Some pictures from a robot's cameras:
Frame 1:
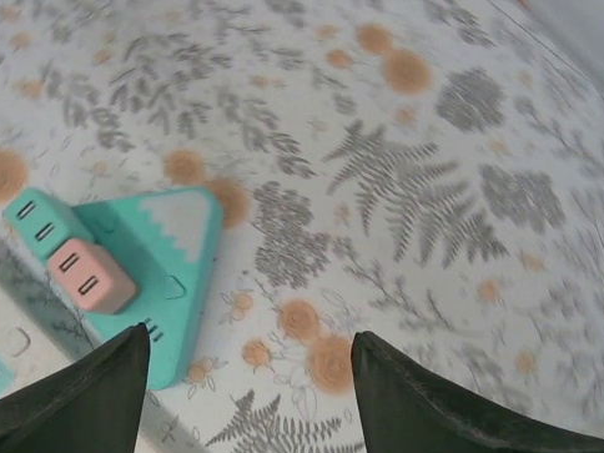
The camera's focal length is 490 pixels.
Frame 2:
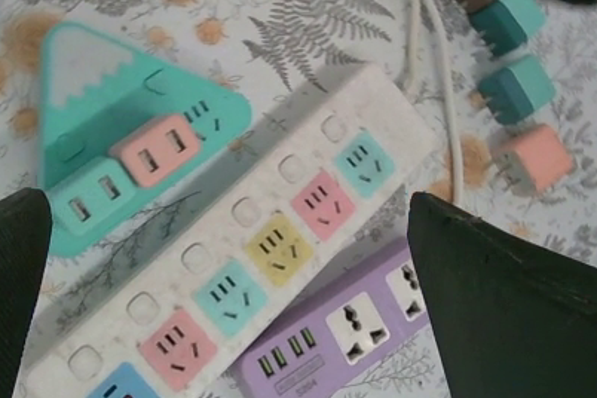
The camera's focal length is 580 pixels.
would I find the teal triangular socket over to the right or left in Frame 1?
left
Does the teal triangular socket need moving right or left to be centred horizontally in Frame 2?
right
